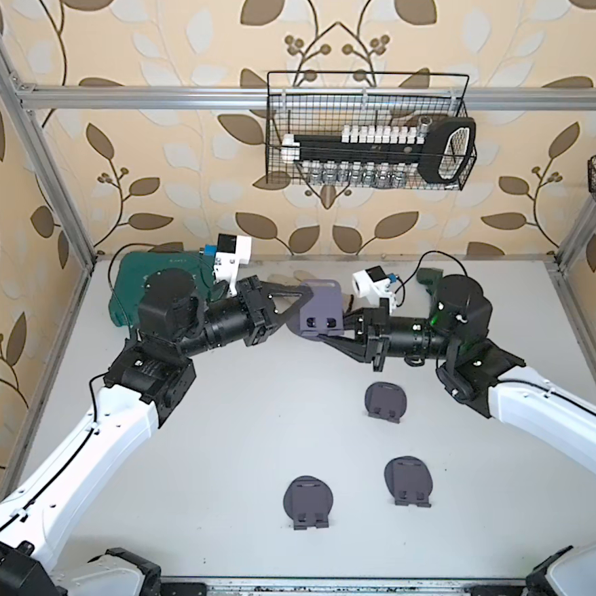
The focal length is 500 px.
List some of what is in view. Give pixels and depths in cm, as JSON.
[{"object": "grey phone stand", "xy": [307, 501], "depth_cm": 85.5}, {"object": "socket set in basket", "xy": [439, 149], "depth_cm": 84.7}, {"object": "grey phone stand", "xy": [407, 478], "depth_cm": 88.0}]
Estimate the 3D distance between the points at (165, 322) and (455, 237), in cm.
87.4
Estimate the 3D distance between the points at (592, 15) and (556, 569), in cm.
85.9
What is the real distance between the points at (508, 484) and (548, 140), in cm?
68.7
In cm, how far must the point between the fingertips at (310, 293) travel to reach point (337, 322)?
5.3
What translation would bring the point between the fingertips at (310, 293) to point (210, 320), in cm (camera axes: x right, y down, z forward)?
-12.5, 3.5, -6.8
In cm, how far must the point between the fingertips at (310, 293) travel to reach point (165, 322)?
21.7
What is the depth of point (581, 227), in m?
1.164
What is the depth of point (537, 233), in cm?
120.9
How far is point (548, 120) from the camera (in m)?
0.978
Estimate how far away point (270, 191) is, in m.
1.113
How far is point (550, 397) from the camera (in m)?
0.550
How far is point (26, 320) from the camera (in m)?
1.012
